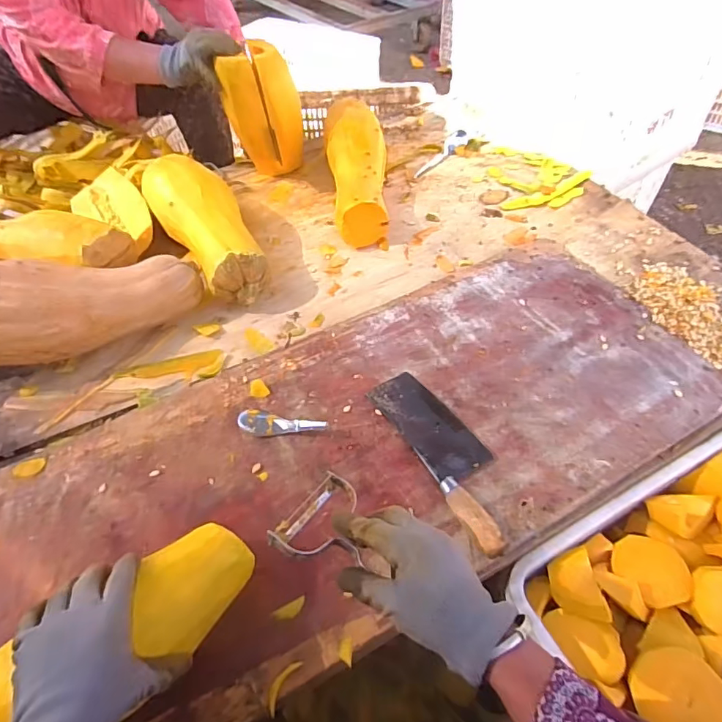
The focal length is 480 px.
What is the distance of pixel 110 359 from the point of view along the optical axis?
30.28 inches

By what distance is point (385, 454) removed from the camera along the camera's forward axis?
2.017 ft

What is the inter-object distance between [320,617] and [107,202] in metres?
0.866

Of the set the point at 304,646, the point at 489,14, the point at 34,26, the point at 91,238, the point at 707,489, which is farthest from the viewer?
the point at 489,14

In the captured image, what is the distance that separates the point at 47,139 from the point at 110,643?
4.712ft

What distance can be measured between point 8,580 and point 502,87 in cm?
135.2

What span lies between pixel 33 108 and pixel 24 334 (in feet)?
2.994

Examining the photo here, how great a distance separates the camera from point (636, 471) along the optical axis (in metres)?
0.606

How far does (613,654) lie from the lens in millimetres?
518

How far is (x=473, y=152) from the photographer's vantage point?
109.0 cm

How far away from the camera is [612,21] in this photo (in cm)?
99.8

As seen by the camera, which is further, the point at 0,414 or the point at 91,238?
the point at 91,238

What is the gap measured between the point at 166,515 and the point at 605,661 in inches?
20.10

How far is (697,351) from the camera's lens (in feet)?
2.337

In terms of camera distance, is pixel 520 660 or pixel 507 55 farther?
pixel 507 55

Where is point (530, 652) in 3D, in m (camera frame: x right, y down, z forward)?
(0.114, 0.196, 0.325)

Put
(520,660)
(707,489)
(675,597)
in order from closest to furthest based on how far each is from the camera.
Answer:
1. (520,660)
2. (675,597)
3. (707,489)

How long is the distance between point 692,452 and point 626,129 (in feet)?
2.438

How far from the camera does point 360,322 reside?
0.766m

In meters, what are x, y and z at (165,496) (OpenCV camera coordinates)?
(-0.237, 0.163, 0.584)

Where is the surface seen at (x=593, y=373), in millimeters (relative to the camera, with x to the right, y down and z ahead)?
(333, 17, 693)

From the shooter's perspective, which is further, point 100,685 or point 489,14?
point 489,14

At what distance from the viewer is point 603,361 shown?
70.5cm
